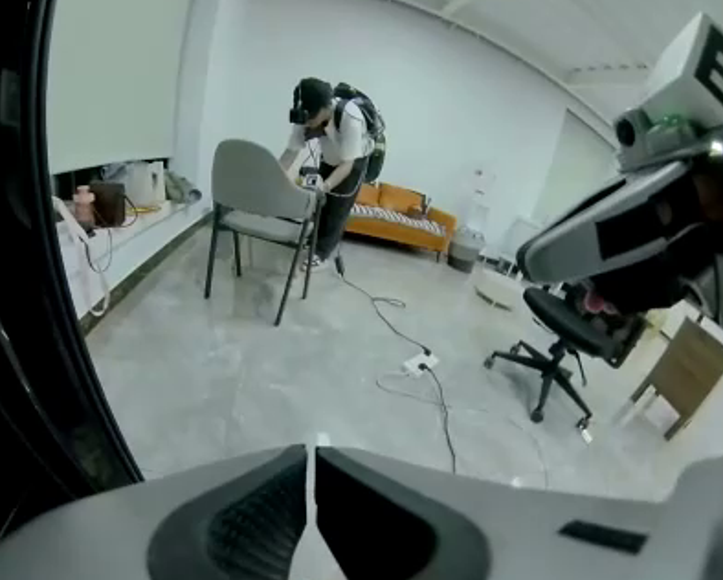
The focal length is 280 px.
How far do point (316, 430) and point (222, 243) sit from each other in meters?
1.833

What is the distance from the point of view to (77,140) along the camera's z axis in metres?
0.742

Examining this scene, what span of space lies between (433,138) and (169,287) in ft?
10.669

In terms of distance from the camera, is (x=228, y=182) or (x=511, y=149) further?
(x=511, y=149)

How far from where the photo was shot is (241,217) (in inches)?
51.18

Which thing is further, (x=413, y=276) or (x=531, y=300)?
(x=413, y=276)

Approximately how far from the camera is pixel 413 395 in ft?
3.827

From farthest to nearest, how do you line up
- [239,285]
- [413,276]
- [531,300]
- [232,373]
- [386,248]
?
[386,248]
[413,276]
[239,285]
[531,300]
[232,373]

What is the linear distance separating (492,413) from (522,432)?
164 millimetres

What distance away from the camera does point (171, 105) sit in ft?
5.065

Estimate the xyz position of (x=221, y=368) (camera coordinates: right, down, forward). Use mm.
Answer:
(-540, 304, 957)

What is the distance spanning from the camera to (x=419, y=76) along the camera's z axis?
9.259 ft

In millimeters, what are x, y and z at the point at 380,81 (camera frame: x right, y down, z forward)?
(290, -2328, 2766)

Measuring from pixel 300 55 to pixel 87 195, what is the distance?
8.995 feet

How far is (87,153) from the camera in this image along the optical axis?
0.825 metres

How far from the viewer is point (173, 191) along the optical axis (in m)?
1.482

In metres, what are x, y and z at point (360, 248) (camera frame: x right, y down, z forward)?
(-0.005, -0.439, 2.944)

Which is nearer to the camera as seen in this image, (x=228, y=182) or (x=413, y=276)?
(x=228, y=182)

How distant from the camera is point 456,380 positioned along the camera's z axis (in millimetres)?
1347

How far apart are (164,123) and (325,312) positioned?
5.837 ft

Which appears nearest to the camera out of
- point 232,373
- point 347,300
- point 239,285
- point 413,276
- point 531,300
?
point 232,373

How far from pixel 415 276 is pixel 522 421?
164.5 cm

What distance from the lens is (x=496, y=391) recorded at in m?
1.361
